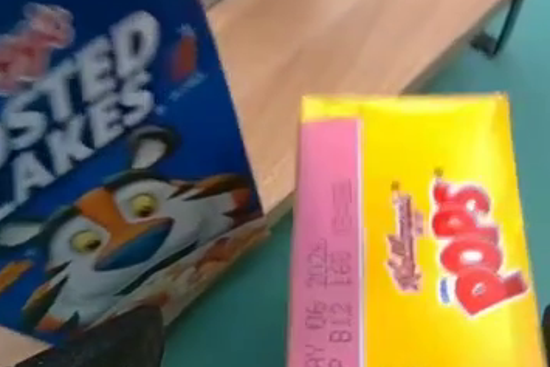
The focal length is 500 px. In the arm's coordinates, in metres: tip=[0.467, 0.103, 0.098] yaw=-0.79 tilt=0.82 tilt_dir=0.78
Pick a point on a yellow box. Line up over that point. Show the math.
Yellow box: pixel (417, 364)
Where the gripper would land: (356, 325)
Offset right in the picture ≈ 0.008 m
Offset up in the picture ≈ -0.015 m
Picture right, in the arm's axes = (cos(yaw), sin(yaw)) = (cos(-0.79), sin(-0.79)) = (0.704, -0.710)
Picture up, in the arm's axes = (-sin(yaw), cos(yaw)) = (0.710, 0.704)
Move = offset right × picture right + offset up × picture up = 0.008 × (0.704, -0.710) + (-0.015) × (0.710, 0.704) = (-0.005, -0.016) m
Goal = tip + move = (0.467, 0.103) + (-0.005, -0.016) = (0.462, 0.087) m
Length of the move = √((-0.005)² + (-0.016)²) = 0.017 m
Lined up before the move (within 0.02 m)? 0.017 < 0.02, so yes
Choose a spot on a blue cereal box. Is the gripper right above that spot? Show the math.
Blue cereal box: pixel (31, 180)
Where the gripper would land: (356, 325)
Offset right in the picture ≈ -0.059 m
Offset up in the picture ≈ 0.017 m
Picture right, in the arm's axes = (cos(yaw), sin(yaw)) = (cos(-0.79), sin(-0.79)) = (0.704, -0.710)
Picture up, in the arm's axes = (-sin(yaw), cos(yaw)) = (0.710, 0.704)
Move = offset right × picture right + offset up × picture up = -0.059 × (0.704, -0.710) + 0.017 × (0.710, 0.704) = (-0.029, 0.054) m
Goal = tip + move = (0.467, 0.103) + (-0.029, 0.054) = (0.438, 0.157) m
Length of the move = √((-0.029)² + 0.054²) = 0.061 m
Lined up (within 0.02 m)? 0.061 ≥ 0.02, so no
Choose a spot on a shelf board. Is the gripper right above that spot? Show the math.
Shelf board: pixel (344, 24)
Where the gripper would land: (356, 325)
Offset right in the picture ≈ 0.005 m, after correcting for the viewing angle (in raw pixels, the point is left of the landing spot)
Offset up in the picture ≈ 0.149 m
Picture right, in the arm's axes = (cos(yaw), sin(yaw)) = (cos(-0.79), sin(-0.79)) = (0.704, -0.710)
Picture up, in the arm's axes = (-sin(yaw), cos(yaw)) = (0.710, 0.704)
Move = offset right × picture right + offset up × picture up = 0.005 × (0.704, -0.710) + 0.149 × (0.710, 0.704) = (0.109, 0.101) m
Goal = tip + move = (0.467, 0.103) + (0.109, 0.101) = (0.576, 0.204) m
Length of the move = √(0.109² + 0.101²) = 0.149 m
Lined up (within 0.02 m)? 0.149 ≥ 0.02, so no
